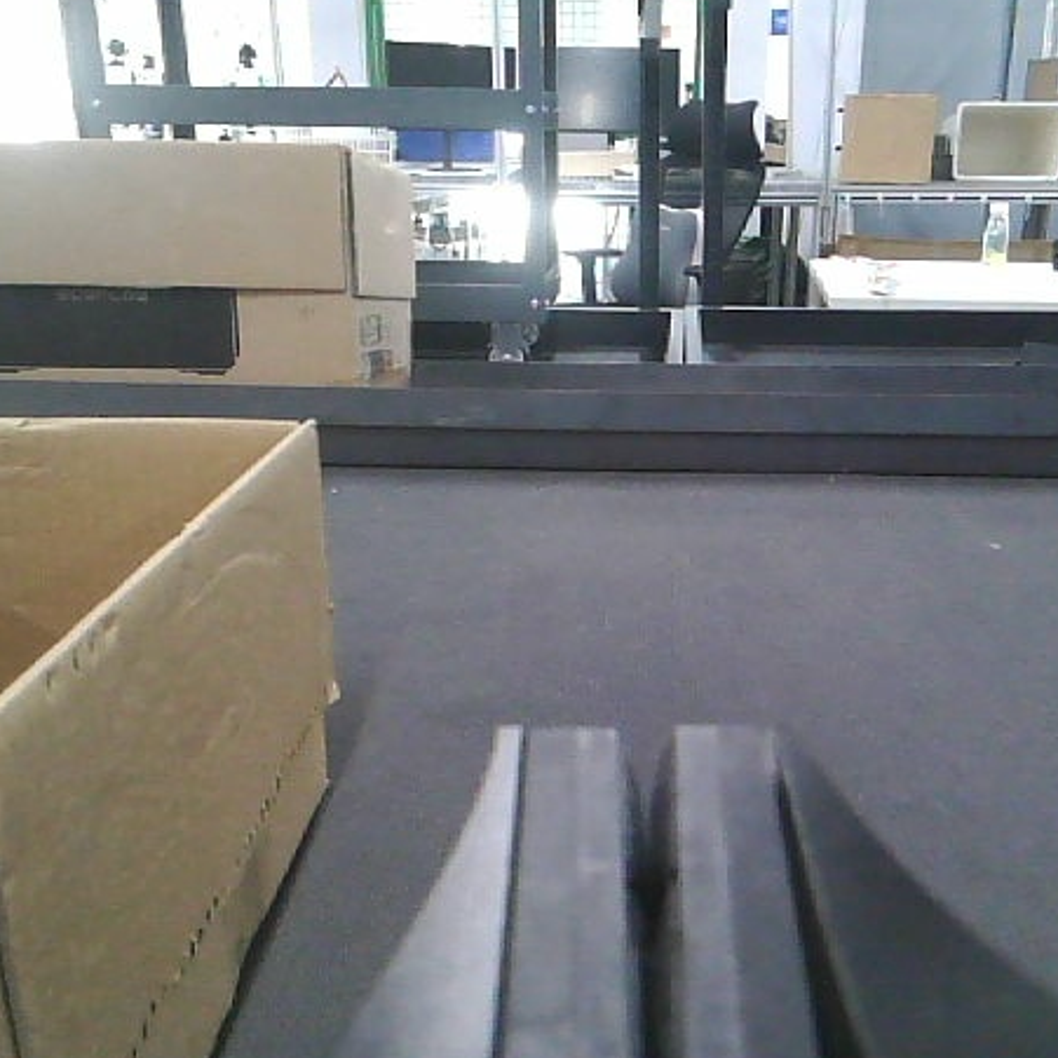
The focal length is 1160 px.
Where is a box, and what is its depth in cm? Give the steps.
Position in the image: (141, 261)
Endpoints: (147, 380), (149, 141)
Size in the image = sqrt((149 - 147)^2 + (380 - 141)^2) = 239 px
True size: about 22.2 cm
Distance from the camera = focal length * true size / size in the image = 1160 * 22.2 / 239 = 107.7 cm
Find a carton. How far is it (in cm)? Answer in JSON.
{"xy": [141, 648], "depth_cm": 35.5}
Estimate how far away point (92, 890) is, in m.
0.324
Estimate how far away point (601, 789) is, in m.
0.098
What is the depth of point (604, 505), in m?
1.005
